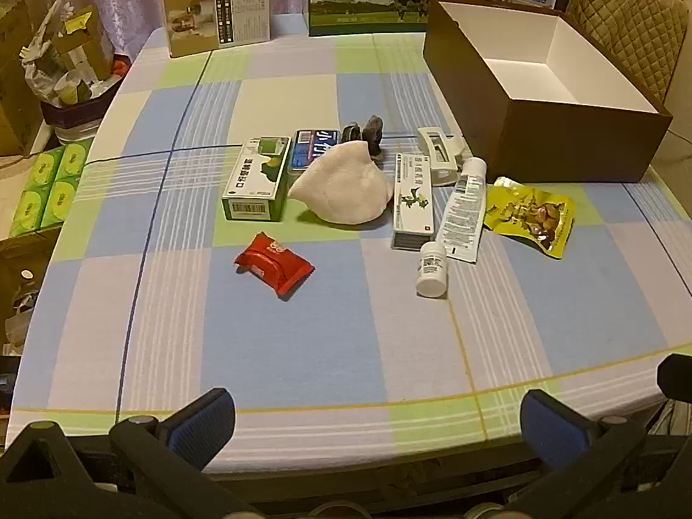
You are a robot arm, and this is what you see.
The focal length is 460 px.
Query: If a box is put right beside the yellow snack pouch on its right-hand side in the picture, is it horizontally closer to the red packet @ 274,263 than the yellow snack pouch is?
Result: no
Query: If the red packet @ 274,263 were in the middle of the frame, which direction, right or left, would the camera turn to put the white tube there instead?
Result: right
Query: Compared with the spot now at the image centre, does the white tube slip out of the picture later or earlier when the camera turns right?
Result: later
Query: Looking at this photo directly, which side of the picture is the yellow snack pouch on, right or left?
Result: right
